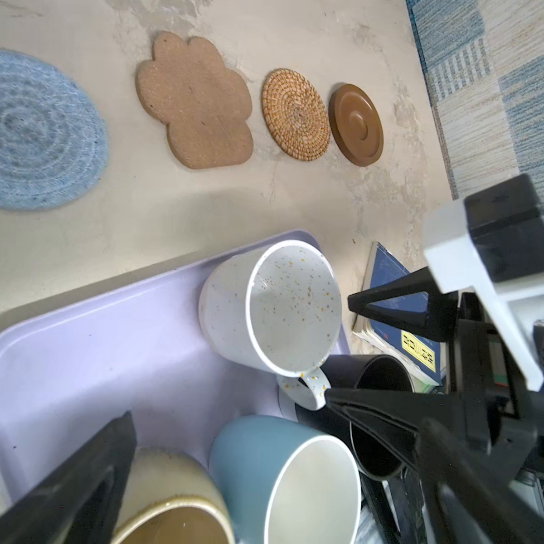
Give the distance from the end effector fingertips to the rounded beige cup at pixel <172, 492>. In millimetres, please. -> approximately 107 millimetres
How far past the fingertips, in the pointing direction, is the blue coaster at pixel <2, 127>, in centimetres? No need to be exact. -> approximately 16 centimetres
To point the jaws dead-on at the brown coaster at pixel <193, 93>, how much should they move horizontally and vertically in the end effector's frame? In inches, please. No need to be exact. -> 3 inches to the left and 4 inches up
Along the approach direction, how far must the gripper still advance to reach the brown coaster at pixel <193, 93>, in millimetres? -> approximately 267 millimetres
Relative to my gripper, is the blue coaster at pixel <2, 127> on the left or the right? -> left
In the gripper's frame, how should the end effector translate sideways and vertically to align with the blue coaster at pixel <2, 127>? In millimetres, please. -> 179 millimetres to the left and 72 millimetres up
